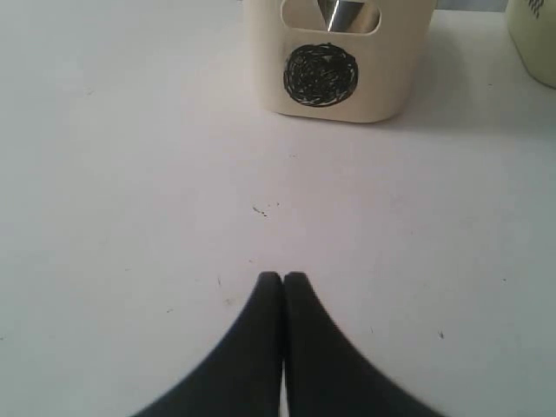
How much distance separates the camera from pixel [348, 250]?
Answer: 30.5 centimeters
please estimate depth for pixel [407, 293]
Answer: 27.9 centimeters
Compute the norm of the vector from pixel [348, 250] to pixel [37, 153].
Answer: 28.6 centimeters
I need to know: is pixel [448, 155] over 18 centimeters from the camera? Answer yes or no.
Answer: yes
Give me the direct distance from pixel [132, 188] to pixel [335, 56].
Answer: 20.3 centimeters
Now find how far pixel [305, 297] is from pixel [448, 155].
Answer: 33.1 centimeters
